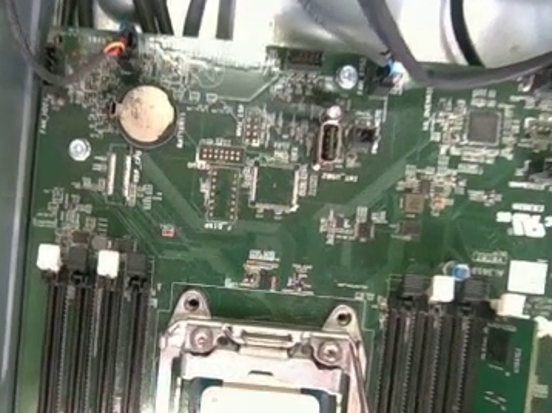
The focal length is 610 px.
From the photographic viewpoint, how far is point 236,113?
228 mm

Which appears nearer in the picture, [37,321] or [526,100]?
[37,321]

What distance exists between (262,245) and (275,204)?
16 millimetres

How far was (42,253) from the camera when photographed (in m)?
0.200

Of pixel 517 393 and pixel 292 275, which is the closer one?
pixel 517 393

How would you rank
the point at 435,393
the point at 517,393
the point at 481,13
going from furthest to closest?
the point at 481,13 → the point at 435,393 → the point at 517,393

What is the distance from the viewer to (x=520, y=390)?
0.199 meters

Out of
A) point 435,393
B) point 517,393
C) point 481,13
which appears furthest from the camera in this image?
point 481,13

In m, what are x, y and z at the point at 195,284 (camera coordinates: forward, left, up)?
(0.222, 0.030, -0.029)

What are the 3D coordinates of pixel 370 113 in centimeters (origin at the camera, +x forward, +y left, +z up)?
(23.2, -3.4, 3.3)

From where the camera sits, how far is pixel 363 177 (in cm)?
23.0

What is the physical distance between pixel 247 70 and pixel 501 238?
0.367ft

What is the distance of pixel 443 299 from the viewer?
0.213 meters

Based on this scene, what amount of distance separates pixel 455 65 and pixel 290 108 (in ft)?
0.202

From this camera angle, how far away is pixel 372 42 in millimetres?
247

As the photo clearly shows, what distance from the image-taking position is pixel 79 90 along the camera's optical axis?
224mm

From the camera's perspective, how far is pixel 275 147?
229 millimetres

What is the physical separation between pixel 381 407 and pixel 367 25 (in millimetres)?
145

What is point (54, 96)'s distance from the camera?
0.223 meters

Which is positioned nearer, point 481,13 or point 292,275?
point 292,275

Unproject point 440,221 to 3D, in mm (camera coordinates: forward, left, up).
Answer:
(231, -60, -6)

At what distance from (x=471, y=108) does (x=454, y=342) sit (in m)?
0.086
